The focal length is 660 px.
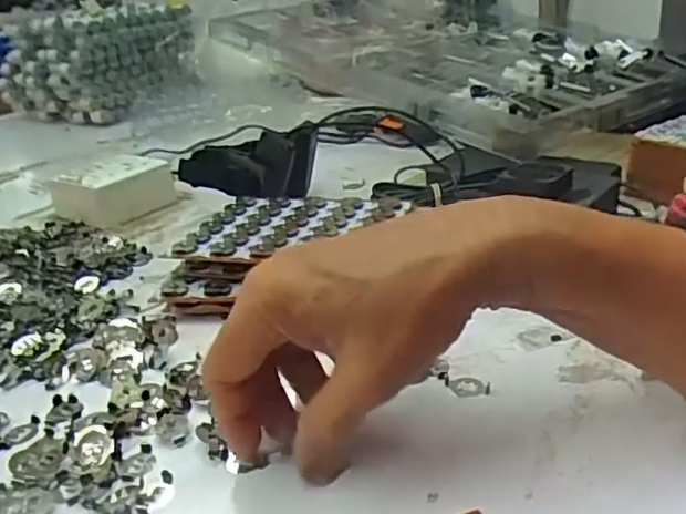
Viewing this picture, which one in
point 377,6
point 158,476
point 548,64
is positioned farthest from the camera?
point 377,6

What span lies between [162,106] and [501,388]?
0.78m

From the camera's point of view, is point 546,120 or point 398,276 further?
point 546,120

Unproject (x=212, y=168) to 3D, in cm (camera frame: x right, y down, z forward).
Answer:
(-10.9, -7.4, 55.3)

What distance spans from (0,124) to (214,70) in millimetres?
357

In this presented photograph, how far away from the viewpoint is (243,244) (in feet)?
1.46

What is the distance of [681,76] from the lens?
68.7 centimetres

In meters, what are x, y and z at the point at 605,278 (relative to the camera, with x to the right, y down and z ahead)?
(0.100, 0.008, 0.250)

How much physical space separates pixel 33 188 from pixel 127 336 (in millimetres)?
408

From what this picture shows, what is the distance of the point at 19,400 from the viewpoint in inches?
14.37

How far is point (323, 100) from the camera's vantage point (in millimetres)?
933

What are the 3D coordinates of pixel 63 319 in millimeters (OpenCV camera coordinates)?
(-184, 41, 434)

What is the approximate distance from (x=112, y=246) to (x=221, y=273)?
6.10 inches

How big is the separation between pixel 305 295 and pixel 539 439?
0.430ft

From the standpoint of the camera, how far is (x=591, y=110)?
0.61 m

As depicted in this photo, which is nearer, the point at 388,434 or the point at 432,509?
the point at 432,509

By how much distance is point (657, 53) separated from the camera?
29.19 inches

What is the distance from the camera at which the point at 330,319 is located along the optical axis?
249mm

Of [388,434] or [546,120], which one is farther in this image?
[546,120]

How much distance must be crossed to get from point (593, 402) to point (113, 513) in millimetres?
225

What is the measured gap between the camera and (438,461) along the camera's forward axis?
0.955 feet

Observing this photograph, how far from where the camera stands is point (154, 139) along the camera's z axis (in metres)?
0.86

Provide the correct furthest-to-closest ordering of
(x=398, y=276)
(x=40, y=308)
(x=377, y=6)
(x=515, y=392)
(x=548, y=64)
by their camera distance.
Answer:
(x=377, y=6), (x=548, y=64), (x=40, y=308), (x=515, y=392), (x=398, y=276)
